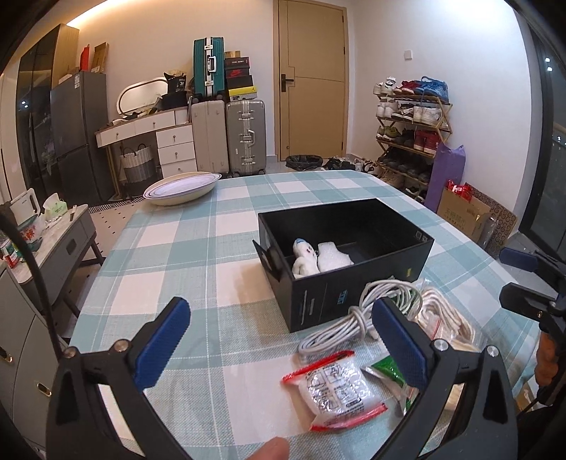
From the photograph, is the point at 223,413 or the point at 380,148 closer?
the point at 223,413

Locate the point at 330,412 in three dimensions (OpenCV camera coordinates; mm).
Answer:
(34, 124, 112)

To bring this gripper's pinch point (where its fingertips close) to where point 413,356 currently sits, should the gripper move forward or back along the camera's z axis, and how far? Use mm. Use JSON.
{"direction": "back", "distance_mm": 65}

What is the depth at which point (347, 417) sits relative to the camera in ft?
0.36

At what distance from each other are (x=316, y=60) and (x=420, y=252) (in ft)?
8.75

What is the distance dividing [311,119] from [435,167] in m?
1.64

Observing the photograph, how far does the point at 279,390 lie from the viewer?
0.487 feet

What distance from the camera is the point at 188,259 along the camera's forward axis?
0.30 m

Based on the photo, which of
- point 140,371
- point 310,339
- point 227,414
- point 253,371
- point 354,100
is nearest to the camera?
point 140,371

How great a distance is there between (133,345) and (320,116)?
2.74m

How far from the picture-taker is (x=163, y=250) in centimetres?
31.5

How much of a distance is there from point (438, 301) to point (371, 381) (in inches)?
4.17

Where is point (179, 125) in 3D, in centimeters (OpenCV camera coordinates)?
(-89.9, -96.4, 158.5)

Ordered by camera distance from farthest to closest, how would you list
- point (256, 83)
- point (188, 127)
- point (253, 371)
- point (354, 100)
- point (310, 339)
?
point (354, 100), point (256, 83), point (188, 127), point (310, 339), point (253, 371)

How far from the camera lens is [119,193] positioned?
1785 millimetres

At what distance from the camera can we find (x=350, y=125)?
241.2 centimetres

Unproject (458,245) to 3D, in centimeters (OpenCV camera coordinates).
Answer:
(34.5, 1.9, 32.0)

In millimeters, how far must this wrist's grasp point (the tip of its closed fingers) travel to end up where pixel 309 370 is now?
82

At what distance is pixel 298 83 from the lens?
6.650 ft

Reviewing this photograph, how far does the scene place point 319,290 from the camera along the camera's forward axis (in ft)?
0.58

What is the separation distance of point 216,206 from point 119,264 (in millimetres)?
237

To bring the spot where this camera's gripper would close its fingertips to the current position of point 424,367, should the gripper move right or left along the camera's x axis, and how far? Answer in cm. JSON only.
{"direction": "right", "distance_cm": 5.3}

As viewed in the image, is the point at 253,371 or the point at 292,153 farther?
the point at 292,153

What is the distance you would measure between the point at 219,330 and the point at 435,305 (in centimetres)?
22.5

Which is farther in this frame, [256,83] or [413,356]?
[256,83]

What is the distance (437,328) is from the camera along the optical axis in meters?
0.14

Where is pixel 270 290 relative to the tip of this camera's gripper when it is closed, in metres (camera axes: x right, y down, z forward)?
(-0.014, 0.030, 0.120)
